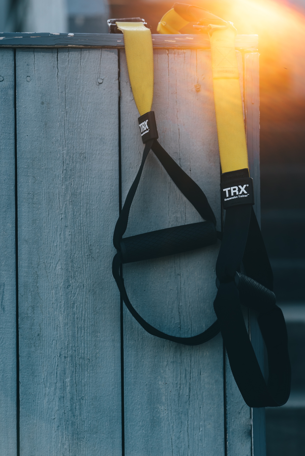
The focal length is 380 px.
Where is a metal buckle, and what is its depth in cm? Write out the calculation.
Pixel: (122, 20)
Edges: (108, 26), (144, 19)
Span in pixels = √((144 - 108)² + (26 - 19)²) = 37 px
Physical span ≈ 5.2 cm
Depth = focal length · physical span / span in pixels = 380 · 5.2 / 37 = 53.4 cm
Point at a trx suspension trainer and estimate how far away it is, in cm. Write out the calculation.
Pixel: (207, 233)
Edges: (165, 14), (256, 405)
Span in pixels = √((256 - 165)² + (405 - 14)²) = 401 px
Physical span ≈ 52.3 cm
Depth = focal length · physical span / span in pixels = 380 · 52.3 / 401 = 49.6 cm
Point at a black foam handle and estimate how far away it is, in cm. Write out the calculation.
Pixel: (168, 241)
Edges: (121, 251), (216, 231)
Span in pixels = √((216 - 121)² + (251 - 231)²) = 97 px
Physical span ≈ 12.6 cm
Depth = focal length · physical span / span in pixels = 380 · 12.6 / 97 = 49.4 cm
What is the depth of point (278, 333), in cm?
50.8
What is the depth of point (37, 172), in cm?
51.6
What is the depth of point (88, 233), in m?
0.52
